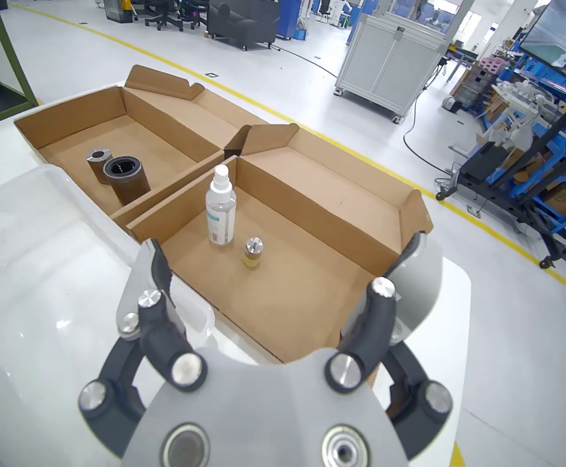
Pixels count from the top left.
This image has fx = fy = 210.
Question: Not the length, the width: how wide is the spray bottle at (220, 208)? (in cm)
Answer: 3.8

Question: What's the depth to the bushing at (124, 178)? (in cm)
Answer: 29.7

